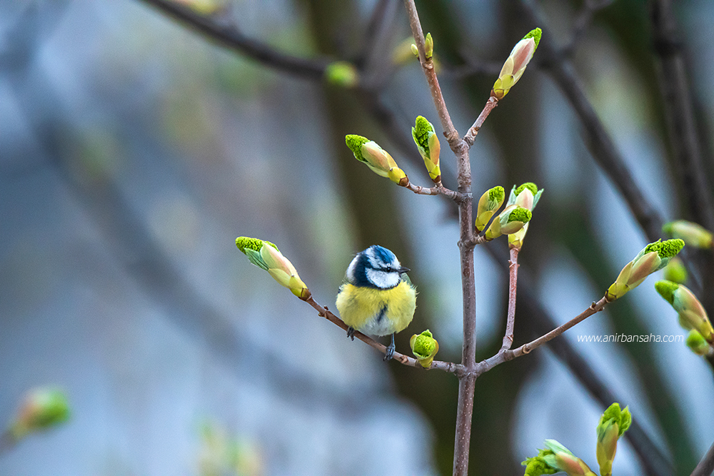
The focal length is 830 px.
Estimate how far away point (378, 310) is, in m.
0.77
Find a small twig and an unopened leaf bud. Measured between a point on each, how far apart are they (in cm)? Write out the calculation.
Small twig: pixel (382, 347), depth ≈ 53.0 cm
Unopened leaf bud: pixel (644, 266), depth ≈ 50.9 cm
Gap in the image plane ≈ 16.8 cm
Depth gap = 53.0 − 50.9 = 2.1 cm
Total distance = √(gap in the image plane² + depth gap²) = √(16.8² + 2.1²) = 16.9 cm
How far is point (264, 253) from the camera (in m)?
0.53
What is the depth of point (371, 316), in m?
0.76
